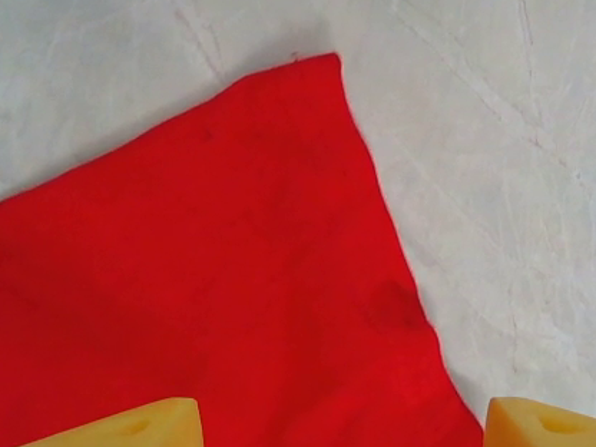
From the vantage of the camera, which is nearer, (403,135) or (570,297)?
(403,135)

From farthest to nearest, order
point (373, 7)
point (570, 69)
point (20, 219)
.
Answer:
1. point (570, 69)
2. point (373, 7)
3. point (20, 219)

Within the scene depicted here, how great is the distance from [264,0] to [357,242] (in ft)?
0.255

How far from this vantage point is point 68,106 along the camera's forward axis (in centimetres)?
14.6

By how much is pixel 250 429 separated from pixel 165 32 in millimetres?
118

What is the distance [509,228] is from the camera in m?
0.205

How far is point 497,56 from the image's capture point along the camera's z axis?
0.192m

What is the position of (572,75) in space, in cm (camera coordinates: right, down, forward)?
(10.5, -5.7, 20.6)

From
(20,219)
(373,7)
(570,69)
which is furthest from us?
(570,69)

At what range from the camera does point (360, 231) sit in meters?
0.180

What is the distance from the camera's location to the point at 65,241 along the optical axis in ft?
0.486

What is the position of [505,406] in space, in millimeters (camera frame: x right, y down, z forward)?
(31, 27, 83)

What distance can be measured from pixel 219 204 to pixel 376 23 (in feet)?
0.245

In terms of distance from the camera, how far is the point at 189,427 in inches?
3.52

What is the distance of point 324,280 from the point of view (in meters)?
0.176

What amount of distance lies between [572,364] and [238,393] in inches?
5.69

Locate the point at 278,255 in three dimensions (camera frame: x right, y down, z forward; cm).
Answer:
(-0.6, 1.0, 17.0)

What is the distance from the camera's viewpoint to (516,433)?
0.253ft

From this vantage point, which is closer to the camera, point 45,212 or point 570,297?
point 45,212

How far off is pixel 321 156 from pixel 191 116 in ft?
0.133

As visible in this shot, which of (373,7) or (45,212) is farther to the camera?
(373,7)

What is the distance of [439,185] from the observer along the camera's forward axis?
0.191m

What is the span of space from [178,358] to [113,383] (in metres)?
0.018
